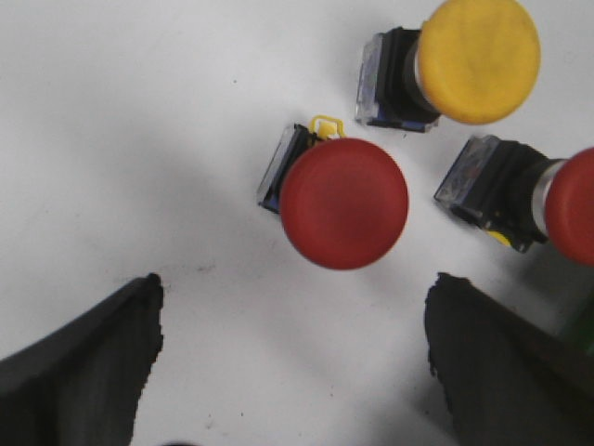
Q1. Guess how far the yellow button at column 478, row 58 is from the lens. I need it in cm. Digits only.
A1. 13.4

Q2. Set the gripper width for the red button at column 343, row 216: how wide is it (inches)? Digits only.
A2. 1.5

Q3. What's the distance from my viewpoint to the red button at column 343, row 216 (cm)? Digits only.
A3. 13.1

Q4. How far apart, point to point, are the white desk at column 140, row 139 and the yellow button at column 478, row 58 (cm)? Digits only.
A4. 13.2

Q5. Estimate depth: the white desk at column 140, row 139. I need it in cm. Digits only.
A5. 19.0

